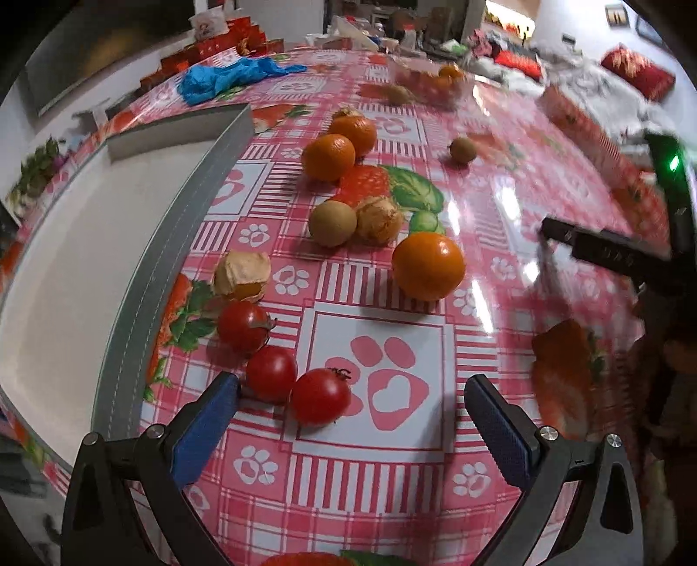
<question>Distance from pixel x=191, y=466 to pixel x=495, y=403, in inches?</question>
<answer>Roughly 4 in in a straight line.</answer>
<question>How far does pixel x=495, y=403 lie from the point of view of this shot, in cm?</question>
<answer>Roughly 8 cm.</answer>
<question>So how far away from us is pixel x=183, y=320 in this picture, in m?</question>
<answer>Looks like 0.12 m.</answer>
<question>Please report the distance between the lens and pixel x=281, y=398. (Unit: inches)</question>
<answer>I'd estimate 4 in.</answer>
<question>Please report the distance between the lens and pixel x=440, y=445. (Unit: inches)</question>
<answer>Depth: 4 in.</answer>
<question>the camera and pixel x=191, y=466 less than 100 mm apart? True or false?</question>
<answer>true</answer>
